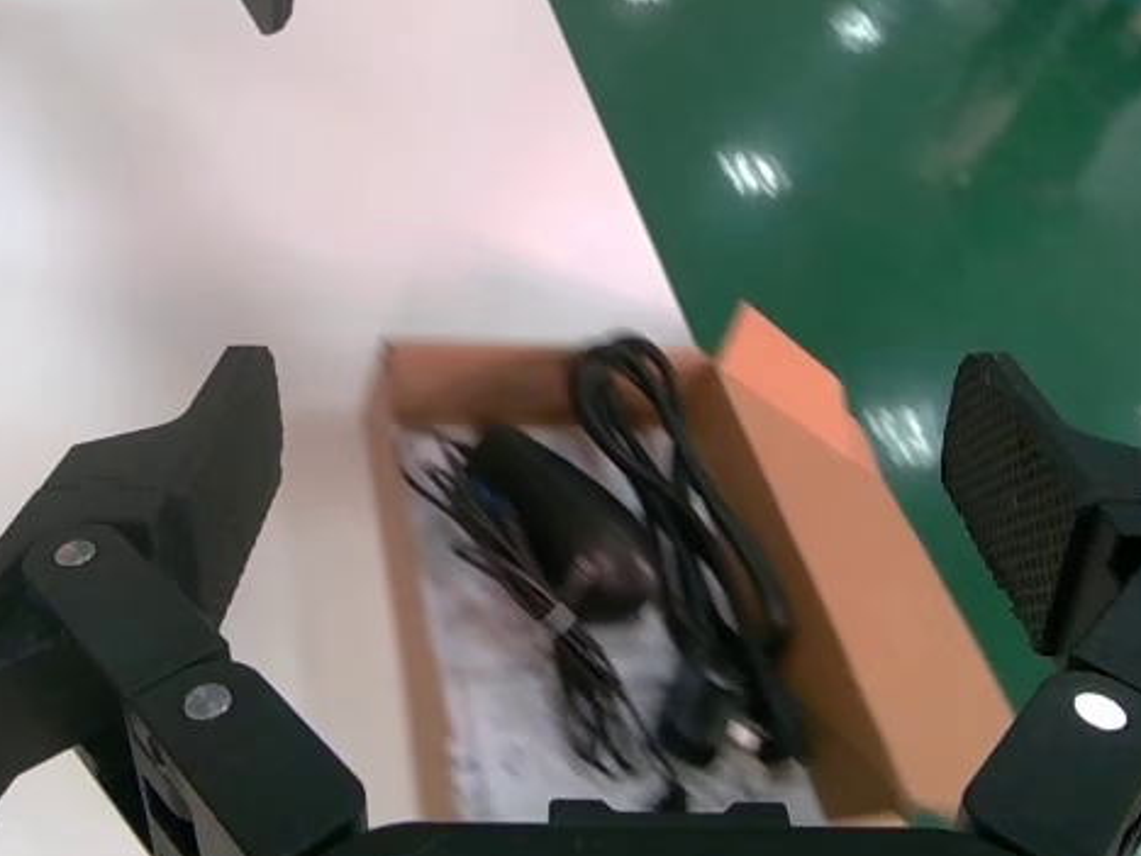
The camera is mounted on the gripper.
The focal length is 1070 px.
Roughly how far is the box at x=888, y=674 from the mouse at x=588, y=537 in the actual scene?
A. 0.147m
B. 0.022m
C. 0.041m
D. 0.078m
A
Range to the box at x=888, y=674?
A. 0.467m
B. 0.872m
A
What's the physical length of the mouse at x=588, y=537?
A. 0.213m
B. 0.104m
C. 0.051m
B
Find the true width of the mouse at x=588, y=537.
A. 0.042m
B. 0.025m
A
